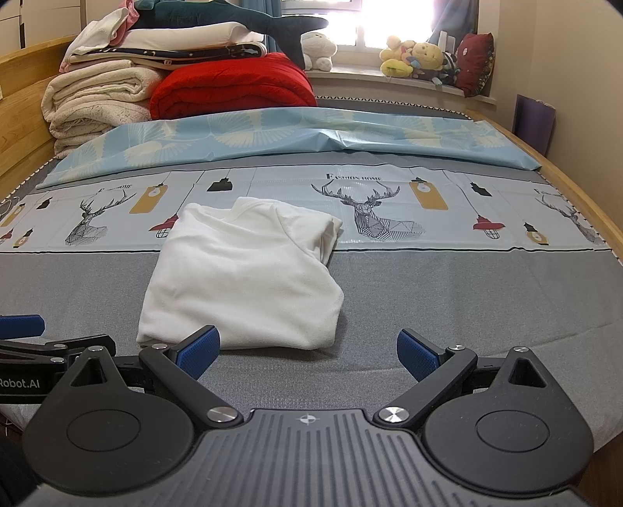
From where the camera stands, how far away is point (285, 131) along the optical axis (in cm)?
76.8

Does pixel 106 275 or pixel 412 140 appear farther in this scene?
pixel 412 140

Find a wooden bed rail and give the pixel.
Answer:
(584, 199)

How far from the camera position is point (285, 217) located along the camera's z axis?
40.3 centimetres

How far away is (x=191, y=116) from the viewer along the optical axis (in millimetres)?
825

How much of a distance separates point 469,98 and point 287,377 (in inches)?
61.84

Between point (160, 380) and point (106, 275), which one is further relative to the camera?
point (106, 275)

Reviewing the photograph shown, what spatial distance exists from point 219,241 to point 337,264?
0.549 ft

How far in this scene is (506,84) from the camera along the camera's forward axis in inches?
40.57

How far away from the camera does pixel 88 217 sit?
1.713 ft

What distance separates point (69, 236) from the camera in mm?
472

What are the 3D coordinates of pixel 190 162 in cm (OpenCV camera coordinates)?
(-31.6, -26.5, 70.5)

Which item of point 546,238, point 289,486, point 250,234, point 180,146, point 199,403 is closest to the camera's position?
point 289,486

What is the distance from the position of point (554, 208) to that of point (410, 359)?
787 mm

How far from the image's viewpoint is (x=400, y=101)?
1.233 meters

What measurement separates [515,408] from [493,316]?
34.8cm

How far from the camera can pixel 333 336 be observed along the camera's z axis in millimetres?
280

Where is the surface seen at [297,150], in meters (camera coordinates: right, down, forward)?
(-0.030, -0.291, 0.729)
